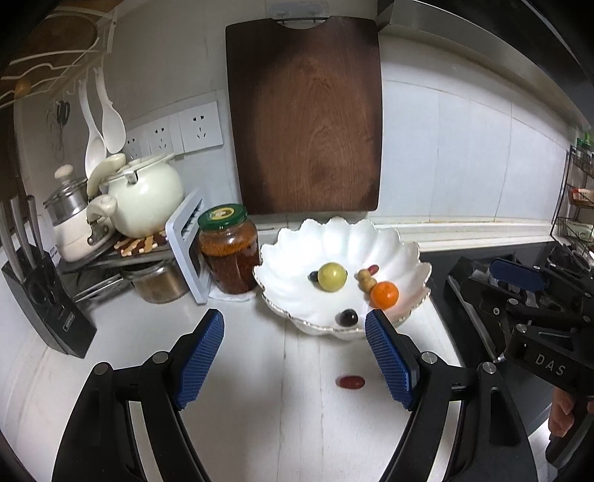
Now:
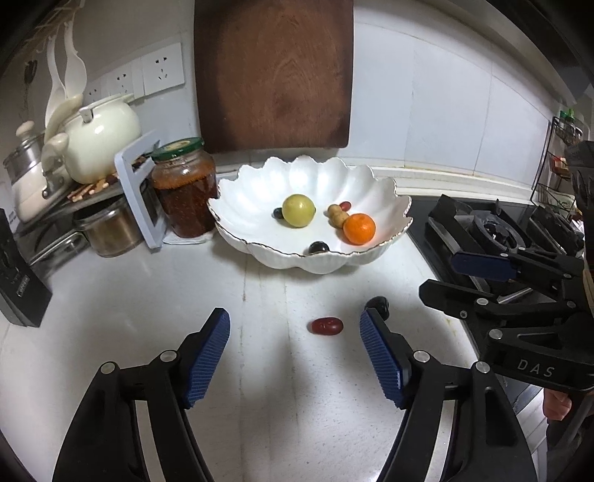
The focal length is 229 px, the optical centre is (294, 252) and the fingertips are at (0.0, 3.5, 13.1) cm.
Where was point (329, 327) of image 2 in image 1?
[353, 383]
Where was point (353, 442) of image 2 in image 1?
[364, 470]
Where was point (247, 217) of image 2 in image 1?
[286, 279]
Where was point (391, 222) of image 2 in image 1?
[412, 289]
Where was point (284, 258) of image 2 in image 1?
[319, 330]
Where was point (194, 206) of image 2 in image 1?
[239, 270]
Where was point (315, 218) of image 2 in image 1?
[346, 282]
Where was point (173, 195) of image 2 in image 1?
[220, 261]
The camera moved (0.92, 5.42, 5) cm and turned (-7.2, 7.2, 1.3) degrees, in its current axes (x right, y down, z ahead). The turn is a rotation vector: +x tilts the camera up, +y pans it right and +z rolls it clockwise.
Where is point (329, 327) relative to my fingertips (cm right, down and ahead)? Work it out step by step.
Match in image 1: (353, 383)
Lens distortion: too large to triangulate
Estimated depth: about 21.5 cm
Right of the camera: about 3.4 cm
Down from the camera: about 7.4 cm
Offset = (right, down, depth) - fingertips = (3.4, 7.4, 21.5) - (0.0, 3.5, 13.1) = (3.4, 3.9, 8.4) cm
If I closed now, would that point be between the fingertips? no
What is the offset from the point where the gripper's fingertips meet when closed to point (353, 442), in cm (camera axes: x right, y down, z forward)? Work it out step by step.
Match in image 1: (364, 470)
Lens distortion: too large to triangulate
Estimated depth: about 13.8 cm
Right of the camera: about 5.0 cm
Down from the camera: about 16.1 cm
Offset = (right, down, depth) - fingertips = (5.0, 16.1, 13.8) - (0.0, 3.5, 13.1) = (5.0, 12.6, 0.7) cm
If I closed now, would that point be between the fingertips? no
